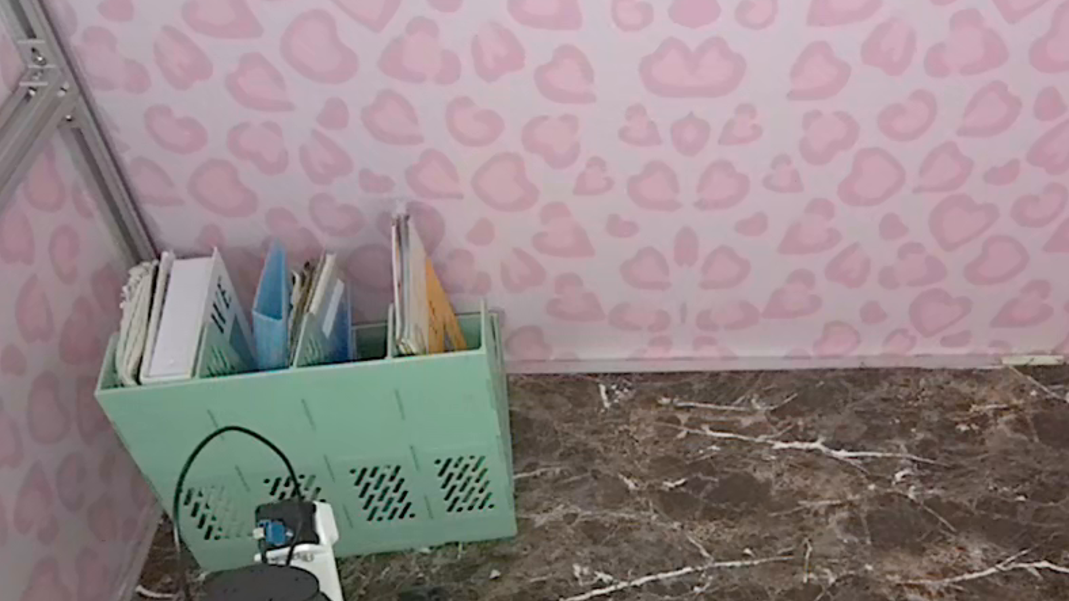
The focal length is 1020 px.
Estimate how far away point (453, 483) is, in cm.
100.1
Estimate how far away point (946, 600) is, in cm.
102.8
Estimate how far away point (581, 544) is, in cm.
107.7
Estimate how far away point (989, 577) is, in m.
1.048
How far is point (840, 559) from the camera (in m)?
1.062
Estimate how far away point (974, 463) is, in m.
1.145
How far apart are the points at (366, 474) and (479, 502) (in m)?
0.119
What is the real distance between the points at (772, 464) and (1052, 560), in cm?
30.9
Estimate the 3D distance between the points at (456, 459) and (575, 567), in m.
0.179
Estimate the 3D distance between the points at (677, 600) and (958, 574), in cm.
29.2
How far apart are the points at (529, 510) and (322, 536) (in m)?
0.447
